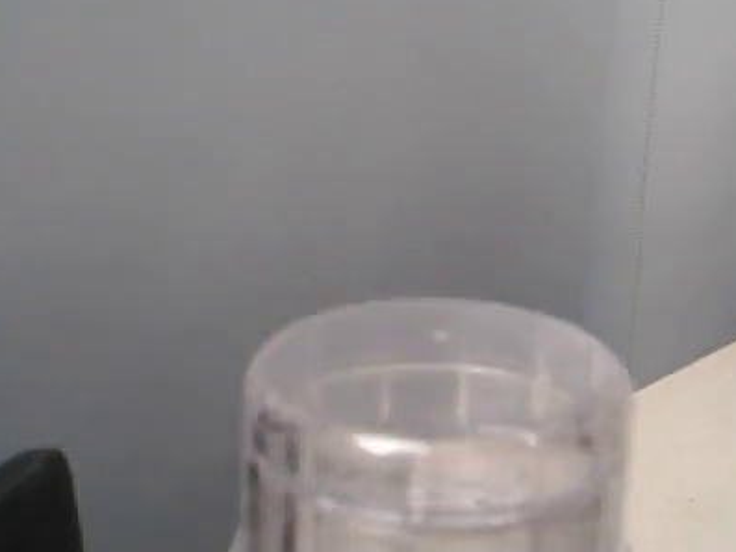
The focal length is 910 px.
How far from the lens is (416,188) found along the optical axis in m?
0.860

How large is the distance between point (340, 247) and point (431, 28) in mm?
213

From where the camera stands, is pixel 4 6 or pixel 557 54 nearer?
pixel 4 6

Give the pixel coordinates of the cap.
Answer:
(436,482)

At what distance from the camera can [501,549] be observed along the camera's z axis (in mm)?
87

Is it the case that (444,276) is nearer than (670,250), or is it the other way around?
(444,276)

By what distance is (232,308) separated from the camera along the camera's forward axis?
75.2 cm

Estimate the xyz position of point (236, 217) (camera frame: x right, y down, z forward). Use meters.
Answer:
(-0.103, -0.046, 0.727)

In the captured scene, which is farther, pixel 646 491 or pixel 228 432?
pixel 228 432

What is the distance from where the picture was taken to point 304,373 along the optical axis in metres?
0.101

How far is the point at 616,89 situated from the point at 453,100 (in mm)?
297

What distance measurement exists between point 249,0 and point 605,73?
1.648 feet

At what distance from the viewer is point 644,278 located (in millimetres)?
1239

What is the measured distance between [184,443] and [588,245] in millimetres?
574

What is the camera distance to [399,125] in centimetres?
82.2

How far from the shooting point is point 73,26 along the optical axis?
606 millimetres

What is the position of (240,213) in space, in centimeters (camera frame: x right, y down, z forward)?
(-10.0, -4.9, 72.9)

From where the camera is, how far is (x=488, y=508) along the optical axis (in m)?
0.086
